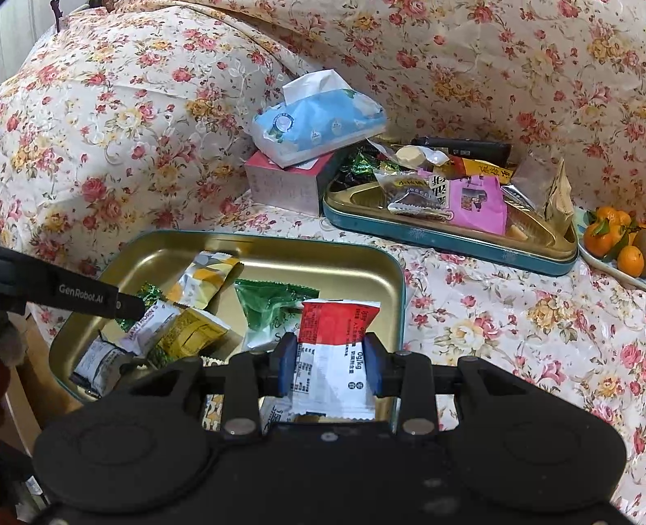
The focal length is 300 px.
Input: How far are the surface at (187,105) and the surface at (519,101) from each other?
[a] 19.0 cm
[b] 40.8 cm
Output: [b] 40.8 cm
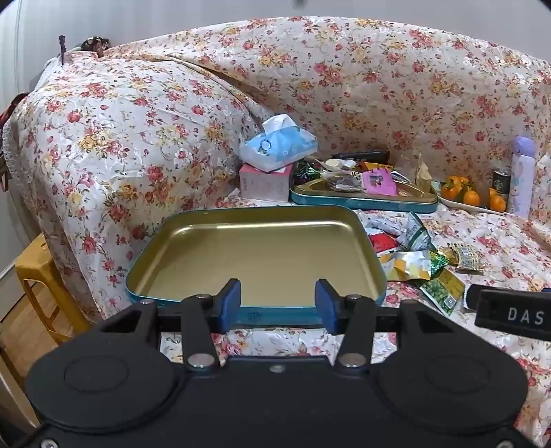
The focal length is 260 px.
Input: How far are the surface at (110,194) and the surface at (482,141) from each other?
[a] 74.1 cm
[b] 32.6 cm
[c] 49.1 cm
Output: [a] 74.1 cm
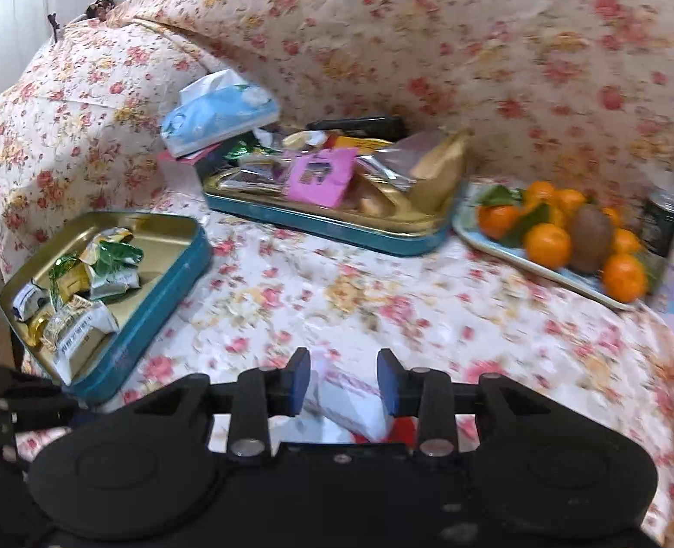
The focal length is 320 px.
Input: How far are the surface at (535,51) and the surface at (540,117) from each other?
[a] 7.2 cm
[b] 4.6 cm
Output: [a] 7.2 cm
